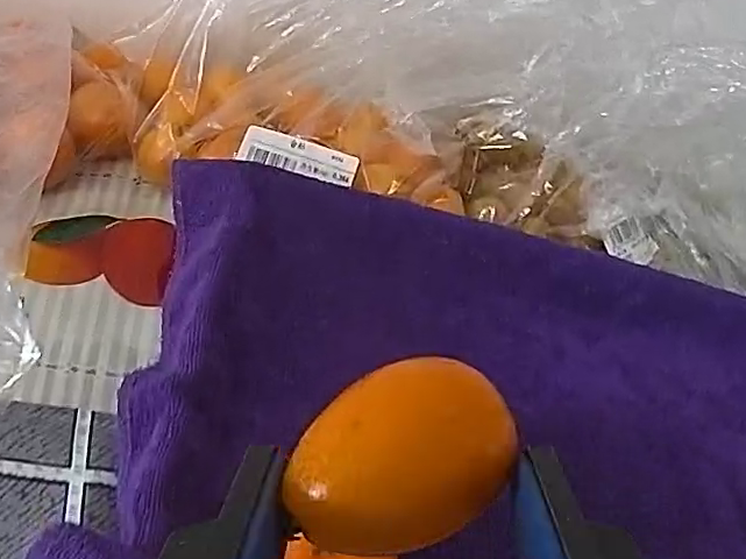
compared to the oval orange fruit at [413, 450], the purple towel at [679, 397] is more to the right in this shot.
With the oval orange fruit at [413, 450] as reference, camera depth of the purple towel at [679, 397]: farther.
